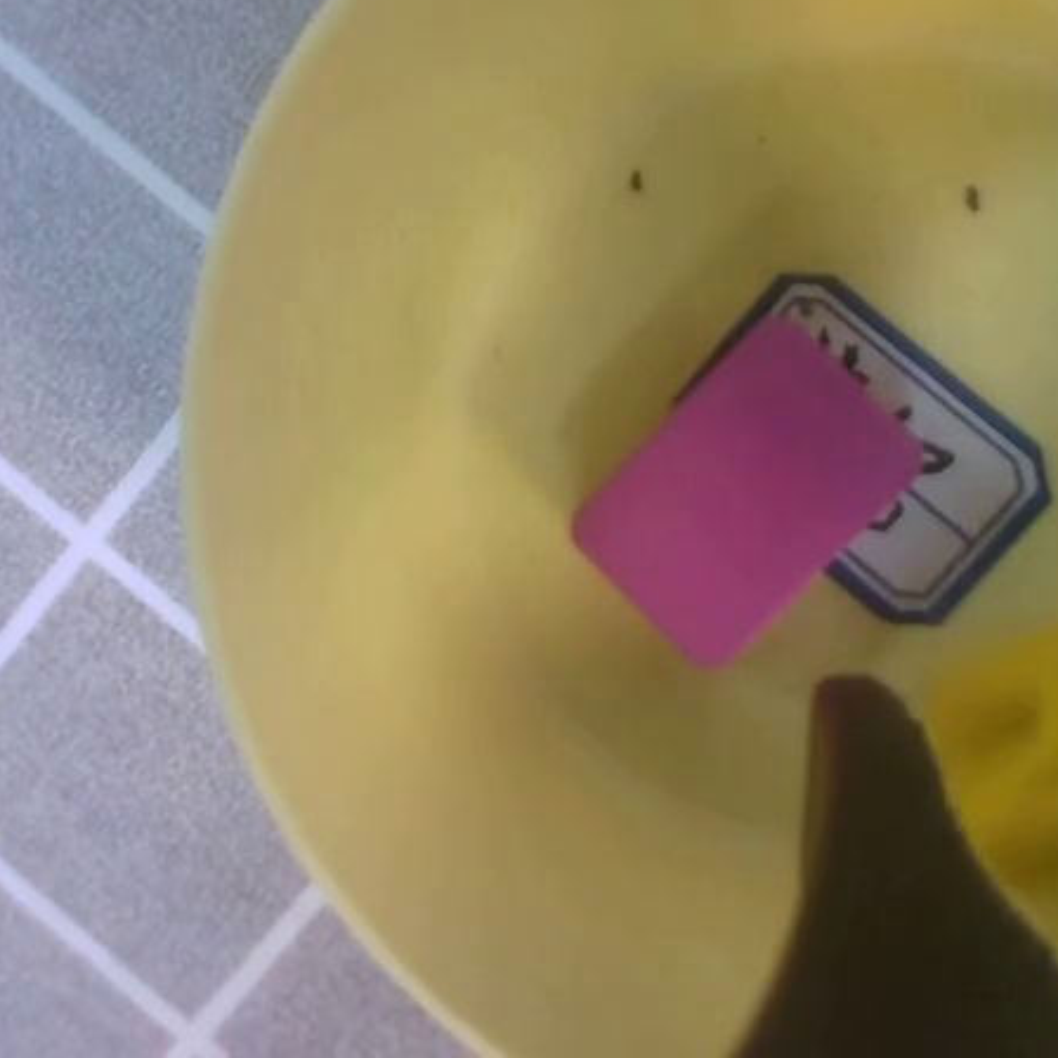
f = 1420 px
the pink block at pixel column 775, row 461 broader than 5 centimetres
Return a boolean. -> False
Give the 3D distance separating the pink block at pixel column 775, row 461 and the yellow bowl at pixel column 544, row 149. -> 4.1 centimetres
How much distance separates the camera from the pink block at pixel column 775, row 461? -> 14.7 centimetres
Find the distance between the yellow bowl at pixel column 544, row 149 and the camera. -> 15.2 centimetres
